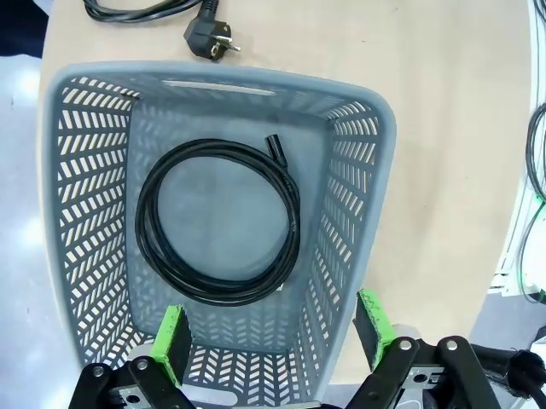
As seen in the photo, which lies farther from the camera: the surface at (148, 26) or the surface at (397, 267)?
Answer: surface at (397, 267)
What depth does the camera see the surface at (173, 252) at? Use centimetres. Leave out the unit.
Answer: 31.4
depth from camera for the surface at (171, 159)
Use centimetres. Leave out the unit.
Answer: 27.6
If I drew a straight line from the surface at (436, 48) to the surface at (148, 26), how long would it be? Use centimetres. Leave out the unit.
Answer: 29.4
